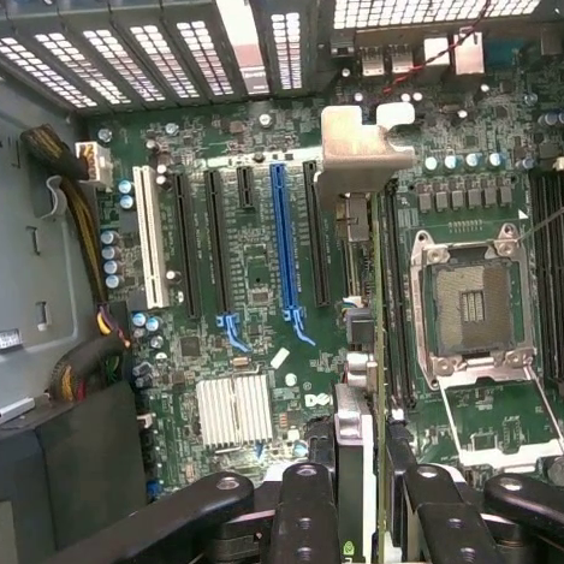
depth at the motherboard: 29.9 centimeters
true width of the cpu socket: 7.6 centimeters
